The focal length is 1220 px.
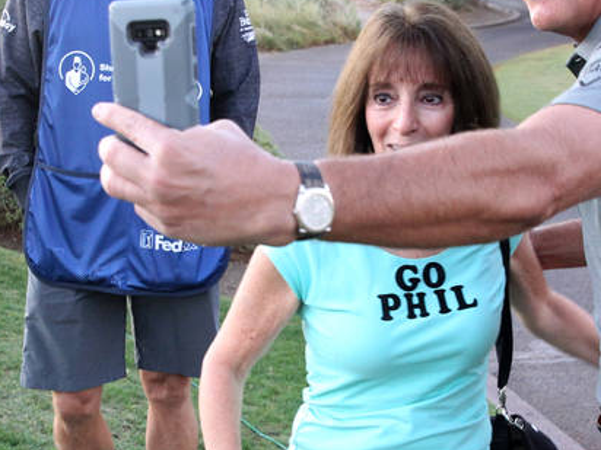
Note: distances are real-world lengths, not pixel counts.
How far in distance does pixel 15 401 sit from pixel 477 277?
3.75 meters

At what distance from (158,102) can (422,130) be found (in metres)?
1.33

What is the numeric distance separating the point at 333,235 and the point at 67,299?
286cm

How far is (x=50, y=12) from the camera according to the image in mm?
4050

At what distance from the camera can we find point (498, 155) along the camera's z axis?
1484mm

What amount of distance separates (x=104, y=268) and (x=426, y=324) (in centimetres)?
176

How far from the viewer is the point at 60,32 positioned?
4.01 metres

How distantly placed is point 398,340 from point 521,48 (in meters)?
24.8

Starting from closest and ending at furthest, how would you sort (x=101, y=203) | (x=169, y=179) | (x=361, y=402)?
(x=169, y=179) → (x=361, y=402) → (x=101, y=203)

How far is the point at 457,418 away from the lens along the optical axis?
2666mm

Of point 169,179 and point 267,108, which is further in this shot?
point 267,108

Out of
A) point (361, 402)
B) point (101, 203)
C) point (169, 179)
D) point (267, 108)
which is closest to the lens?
point (169, 179)

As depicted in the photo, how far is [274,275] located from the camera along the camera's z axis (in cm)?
269

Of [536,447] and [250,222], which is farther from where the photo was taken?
[536,447]

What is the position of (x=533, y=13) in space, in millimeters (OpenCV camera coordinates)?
(467, -423, 2475)

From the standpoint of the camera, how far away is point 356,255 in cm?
263

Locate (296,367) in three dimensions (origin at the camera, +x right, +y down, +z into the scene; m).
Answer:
(-0.02, 0.87, 7.44)

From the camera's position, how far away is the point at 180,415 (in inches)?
168

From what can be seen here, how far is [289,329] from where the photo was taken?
834 cm

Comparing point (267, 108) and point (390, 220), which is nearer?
point (390, 220)

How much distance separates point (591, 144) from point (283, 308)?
4.04ft

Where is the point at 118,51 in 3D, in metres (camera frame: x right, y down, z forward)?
(-0.21, -0.20, 1.46)

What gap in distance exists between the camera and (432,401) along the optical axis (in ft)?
8.65
